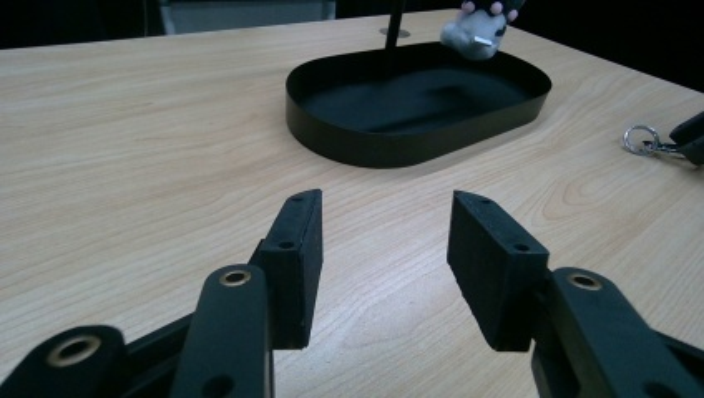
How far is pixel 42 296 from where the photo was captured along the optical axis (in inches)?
6.91

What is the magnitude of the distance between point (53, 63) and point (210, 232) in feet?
1.028

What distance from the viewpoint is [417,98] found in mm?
377

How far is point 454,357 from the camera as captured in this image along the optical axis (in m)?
0.171

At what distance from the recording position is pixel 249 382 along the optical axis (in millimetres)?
47

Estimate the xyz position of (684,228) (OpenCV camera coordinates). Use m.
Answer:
(0.242, 0.021, 0.261)

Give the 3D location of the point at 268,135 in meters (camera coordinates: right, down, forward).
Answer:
(-0.071, -0.054, 0.303)

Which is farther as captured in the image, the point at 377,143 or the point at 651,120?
the point at 651,120

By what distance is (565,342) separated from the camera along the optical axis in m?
0.060

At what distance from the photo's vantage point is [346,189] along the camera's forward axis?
10.17 inches

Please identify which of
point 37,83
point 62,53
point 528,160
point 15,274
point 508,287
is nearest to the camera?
point 508,287

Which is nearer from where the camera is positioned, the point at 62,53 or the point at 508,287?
the point at 508,287

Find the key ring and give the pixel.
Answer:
(641, 140)

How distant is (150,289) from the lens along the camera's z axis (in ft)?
0.603

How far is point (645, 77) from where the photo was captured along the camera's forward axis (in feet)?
1.665

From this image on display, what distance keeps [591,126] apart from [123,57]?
1.677 feet

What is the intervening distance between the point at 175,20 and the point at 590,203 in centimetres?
164.3

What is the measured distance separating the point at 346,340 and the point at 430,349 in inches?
1.61
